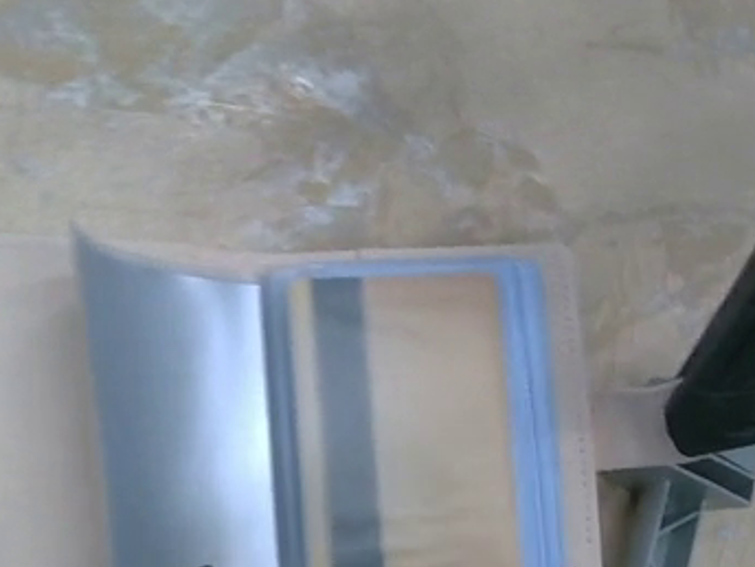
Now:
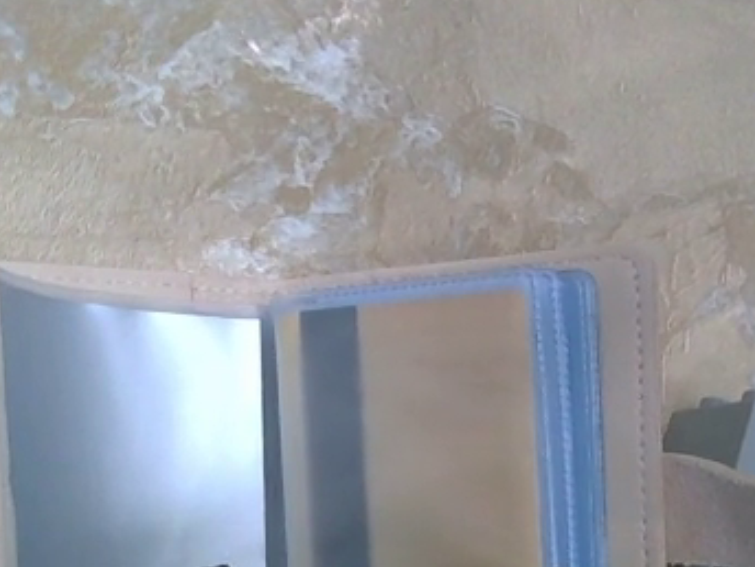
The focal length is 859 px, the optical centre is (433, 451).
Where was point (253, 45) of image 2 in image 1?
[283, 65]
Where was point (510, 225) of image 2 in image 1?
[490, 226]
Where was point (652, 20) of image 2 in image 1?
[605, 70]
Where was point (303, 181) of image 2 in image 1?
[322, 178]
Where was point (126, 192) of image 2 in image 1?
[176, 176]
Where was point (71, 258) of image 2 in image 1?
[129, 226]
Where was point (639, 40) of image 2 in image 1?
[595, 85]
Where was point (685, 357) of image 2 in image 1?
[635, 346]
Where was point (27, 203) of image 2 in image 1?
[95, 179]
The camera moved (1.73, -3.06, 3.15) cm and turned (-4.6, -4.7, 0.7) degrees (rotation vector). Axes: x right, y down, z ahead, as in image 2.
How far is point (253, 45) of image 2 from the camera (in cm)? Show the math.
Match in image 1: (283, 65)
Lens distortion: small
With the camera's turn undone = (283, 65) rotated by (4.6, 4.7, -0.7) degrees = (345, -15)
Shift in x = 345 - 253 = 92 px
Pixels from centre = 345 - 433 = -88 px
Depth = (focal length · move right - pixels from centre · move ahead) / shift = (859 · 1.73 - (-88) · 3.15) / 92 = (1486.07 - (-277.2)) / 92 = 1763.27 / 92 = 19.2 cm
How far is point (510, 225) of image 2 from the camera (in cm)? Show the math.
Match in image 1: (490, 226)
Lens distortion: small
With the camera's turn undone = (490, 226) rotated by (4.6, 4.7, -0.7) degrees = (560, 147)
Shift in y = 147 - 225 = -78 px
Pixels from centre = 147 - 451 = -304 px
Depth = (focal length · move down - pixels from centre · move ahead) / shift = (859 · (-3.06) - (-304) · 3.15) / (-78) = (-2628.54 - (-957.6)) / (-78) = -1670.94 / (-78) = 21.4 cm
